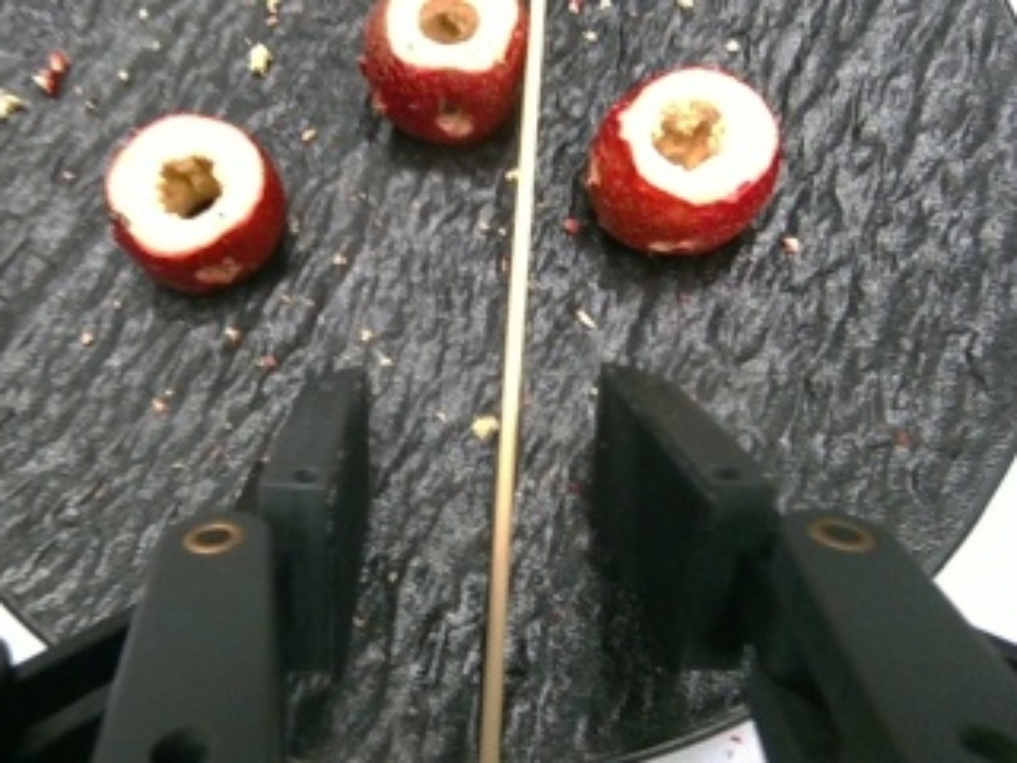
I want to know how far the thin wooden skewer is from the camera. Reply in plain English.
Measured from the camera, the thin wooden skewer is 5.1 in away.
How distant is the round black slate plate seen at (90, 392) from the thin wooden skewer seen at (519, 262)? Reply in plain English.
Going straight from the thin wooden skewer seen at (519, 262) to the round black slate plate seen at (90, 392) covers 3.2 in.
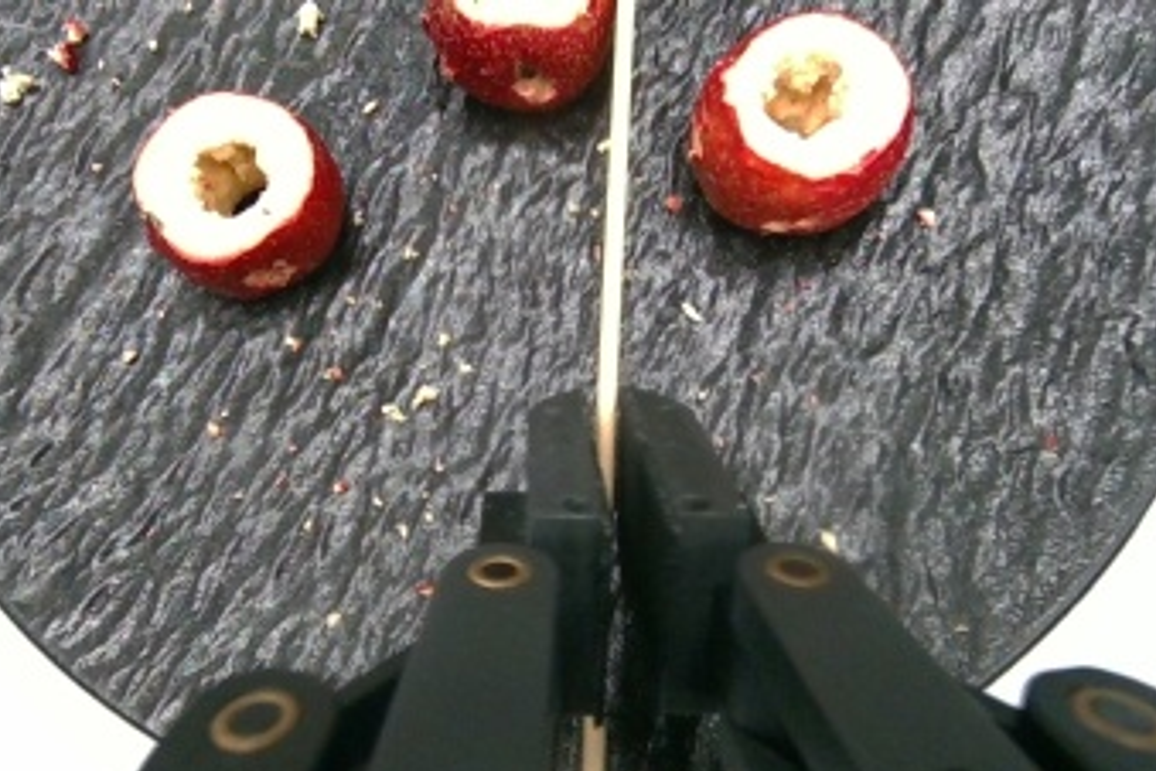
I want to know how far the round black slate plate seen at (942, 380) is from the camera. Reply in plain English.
Measured from the camera, the round black slate plate seen at (942, 380) is 4.3 in away.
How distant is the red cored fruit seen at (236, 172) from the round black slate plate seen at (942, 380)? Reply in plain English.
Going straight from the round black slate plate seen at (942, 380) to the red cored fruit seen at (236, 172) covers 4.4 in.
